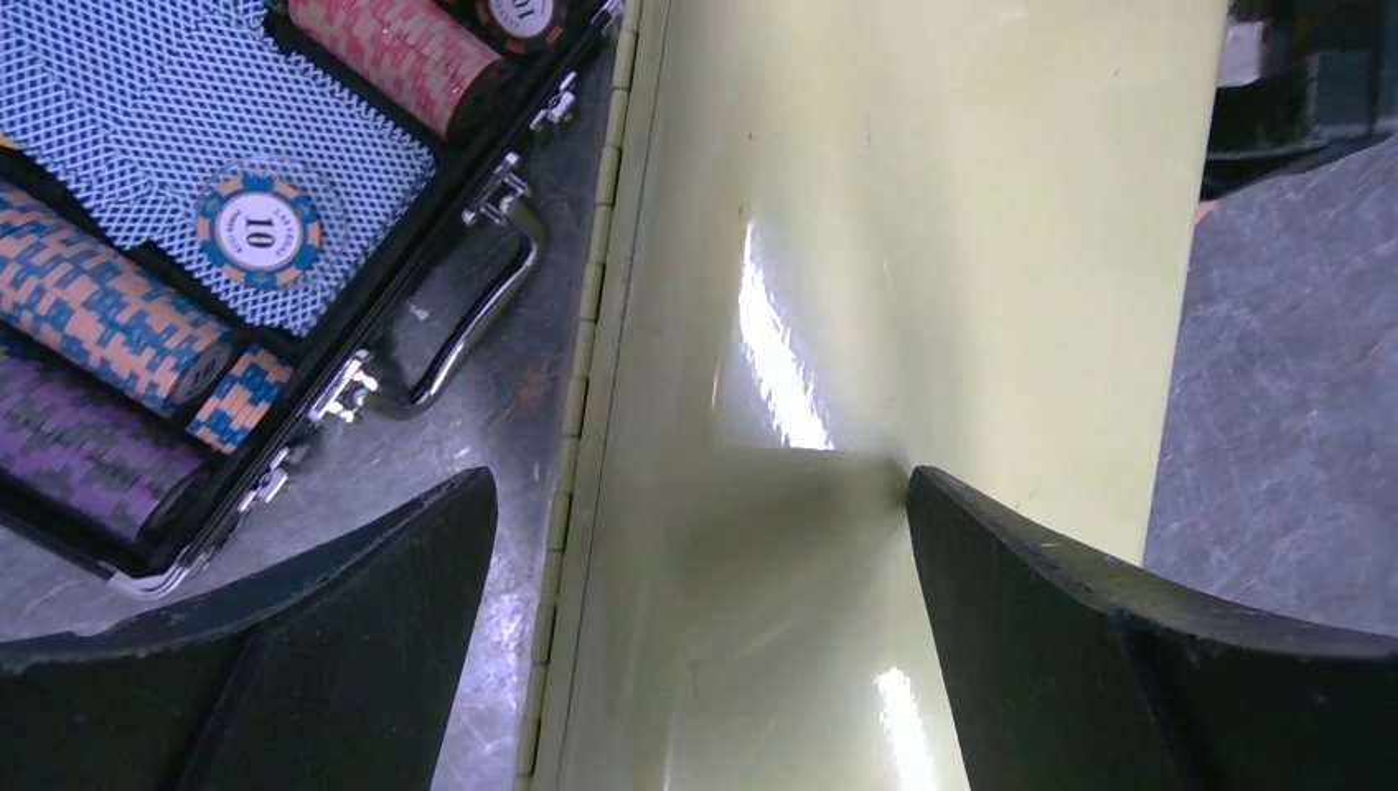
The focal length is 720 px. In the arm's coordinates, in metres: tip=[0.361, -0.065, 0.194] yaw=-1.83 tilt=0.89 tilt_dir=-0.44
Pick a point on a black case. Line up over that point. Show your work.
Black case: pixel (473, 193)
Where the gripper would land: (701, 487)
Offset right in the picture ≈ -0.058 m
Offset up in the picture ≈ 0.094 m
Picture right, in the arm's axes = (cos(yaw), sin(yaw)) = (cos(-1.83), sin(-1.83)) = (-0.256, -0.967)
Picture up, in the arm's axes = (-sin(yaw), cos(yaw)) = (0.967, -0.256)
Move = offset right × picture right + offset up × picture up = -0.058 × (-0.256, -0.967) + 0.094 × (0.967, -0.256) = (0.106, 0.032) m
Target = tip + move = (0.361, -0.065) + (0.106, 0.032) = (0.467, -0.033) m
Length of the move = √(0.106² + 0.032²) = 0.111 m
Lined up to begin with (within 0.02 m)? 0.111 ≥ 0.02, so no
